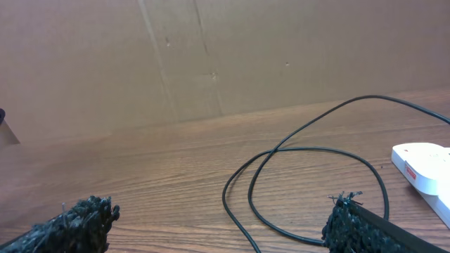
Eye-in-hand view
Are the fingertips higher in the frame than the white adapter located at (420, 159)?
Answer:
no
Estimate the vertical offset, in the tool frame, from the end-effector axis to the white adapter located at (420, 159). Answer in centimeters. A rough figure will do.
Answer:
down: 9
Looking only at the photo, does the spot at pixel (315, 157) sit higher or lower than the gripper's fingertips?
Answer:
higher
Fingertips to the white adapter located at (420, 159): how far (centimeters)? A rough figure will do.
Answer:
32
